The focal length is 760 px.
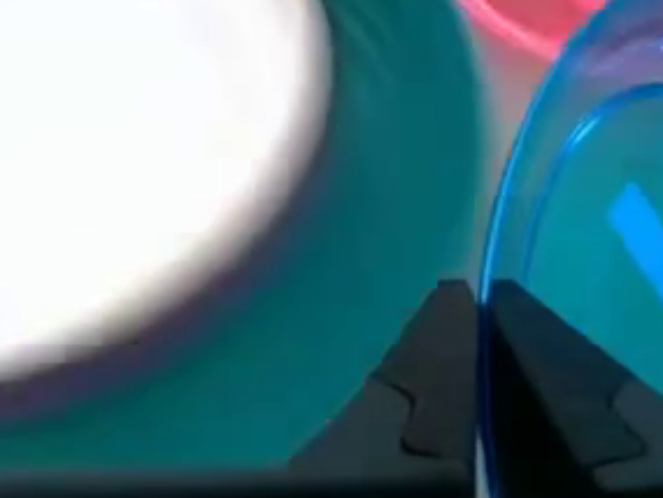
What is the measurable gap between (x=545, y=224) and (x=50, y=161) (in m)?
0.138

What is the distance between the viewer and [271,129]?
0.207m

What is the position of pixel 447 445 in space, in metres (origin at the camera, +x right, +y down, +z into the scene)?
(0.010, 0.016, 0.063)

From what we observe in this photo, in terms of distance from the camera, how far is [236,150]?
0.204 m

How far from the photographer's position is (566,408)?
6.8 cm

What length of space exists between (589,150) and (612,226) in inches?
0.55

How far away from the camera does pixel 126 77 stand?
21.8 cm

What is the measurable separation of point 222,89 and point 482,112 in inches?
3.47

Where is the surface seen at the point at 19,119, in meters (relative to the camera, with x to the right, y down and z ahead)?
(-0.084, -0.035, 0.212)

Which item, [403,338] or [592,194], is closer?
[403,338]

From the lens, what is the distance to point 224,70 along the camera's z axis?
0.217m

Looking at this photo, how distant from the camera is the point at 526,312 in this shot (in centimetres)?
9.2

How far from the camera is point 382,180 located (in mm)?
237

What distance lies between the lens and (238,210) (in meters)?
0.196

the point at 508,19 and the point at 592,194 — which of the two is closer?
the point at 592,194

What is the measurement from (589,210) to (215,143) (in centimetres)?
11.1

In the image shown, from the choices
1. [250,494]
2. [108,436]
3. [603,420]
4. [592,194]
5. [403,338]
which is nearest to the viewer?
[250,494]

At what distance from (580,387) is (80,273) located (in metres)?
0.144

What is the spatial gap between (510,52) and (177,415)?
0.566 feet

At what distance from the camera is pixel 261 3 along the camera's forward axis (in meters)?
0.226

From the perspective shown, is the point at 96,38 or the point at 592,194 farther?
the point at 96,38

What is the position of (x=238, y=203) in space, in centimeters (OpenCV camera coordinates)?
(-2.3, -1.2, 19.6)

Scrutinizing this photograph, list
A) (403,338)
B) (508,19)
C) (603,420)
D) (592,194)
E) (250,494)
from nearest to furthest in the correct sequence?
(250,494) < (603,420) < (403,338) < (592,194) < (508,19)
